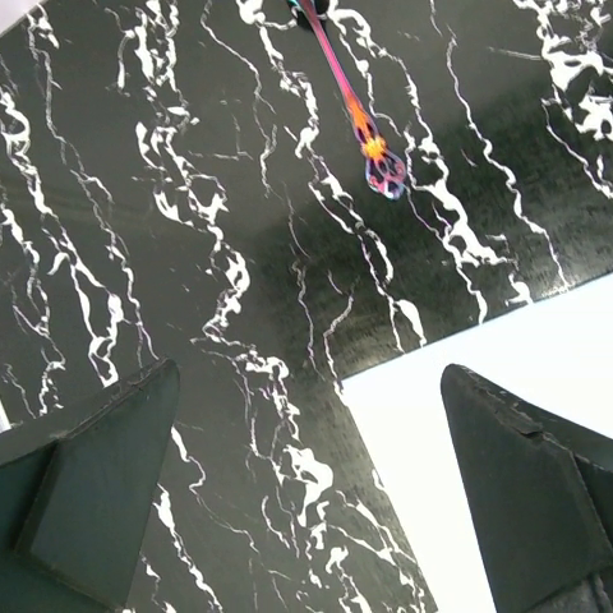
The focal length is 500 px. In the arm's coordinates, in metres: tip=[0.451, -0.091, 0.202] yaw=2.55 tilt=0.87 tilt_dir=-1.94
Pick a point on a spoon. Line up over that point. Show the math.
Spoon: pixel (358, 127)
Going straight down, the gripper lands at: (383, 333)
Offset right in the image: about -0.017 m
Offset up in the image: about 0.135 m
Image right, in the arm's axes = (cos(yaw), sin(yaw)) = (cos(2.55), sin(2.55)) = (-0.830, 0.558)
Image up, in the arm's axes = (-sin(yaw), cos(yaw)) = (-0.558, -0.830)
Move = offset right * image right + offset up * image up = -0.017 * (-0.830, 0.558) + 0.135 * (-0.558, -0.830) = (-0.061, -0.122) m
New position = tip + move = (0.451, -0.091) + (-0.061, -0.122) = (0.390, -0.213) m
Distance to move = sqrt((-0.061)^2 + (-0.122)^2) = 0.136 m
Lined up to begin with (within 0.02 m)? 0.136 >= 0.02, so no
